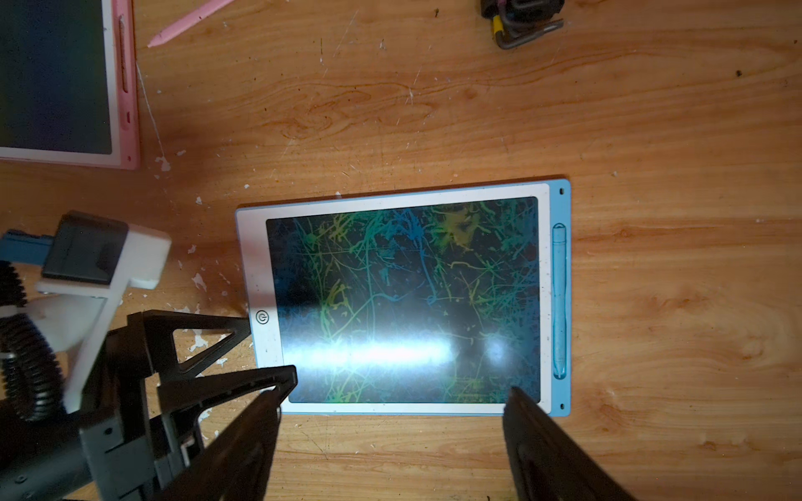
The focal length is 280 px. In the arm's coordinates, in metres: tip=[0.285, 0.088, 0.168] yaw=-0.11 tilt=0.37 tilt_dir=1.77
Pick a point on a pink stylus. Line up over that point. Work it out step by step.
Pink stylus: pixel (186, 21)
Going straight down, the gripper lands at: (417, 289)
Gap right in the picture ≈ -0.201 m
Gap up in the picture ≈ 0.212 m
Picture right, in the arm's axes = (cos(yaw), sin(yaw)) = (cos(-0.11), sin(-0.11)) = (0.994, -0.110)
Picture up, in the arm's axes = (-sin(yaw), cos(yaw)) = (0.110, 0.994)
Move = gap right · picture right + gap up · picture up = -0.201 · (0.994, -0.110) + 0.212 · (0.110, 0.994) = (-0.176, 0.233) m
Goal = tip + move = (0.285, 0.088) + (-0.176, 0.233) = (0.109, 0.321) m
Distance to move = √((-0.176)² + 0.233²) = 0.292 m
Lined up to begin with (within 0.02 m)? 0.292 ≥ 0.02, so no
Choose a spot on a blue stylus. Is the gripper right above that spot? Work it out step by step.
Blue stylus: pixel (558, 299)
Going straight down, the gripper lands at: (417, 289)
Gap right in the picture ≈ 0.117 m
Gap up in the picture ≈ -0.004 m
Picture right, in the arm's axes = (cos(yaw), sin(yaw)) = (cos(-0.11), sin(-0.11)) = (0.994, -0.110)
Picture up, in the arm's axes = (-sin(yaw), cos(yaw)) = (0.110, 0.994)
Move = gap right · picture right + gap up · picture up = 0.117 · (0.994, -0.110) + (-0.004) · (0.110, 0.994) = (0.116, -0.017) m
Goal = tip + move = (0.285, 0.088) + (0.116, -0.017) = (0.401, 0.071) m
Distance to move = √(0.116² + (-0.017)²) = 0.117 m
Lined up (within 0.02 m)? 0.117 ≥ 0.02, so no
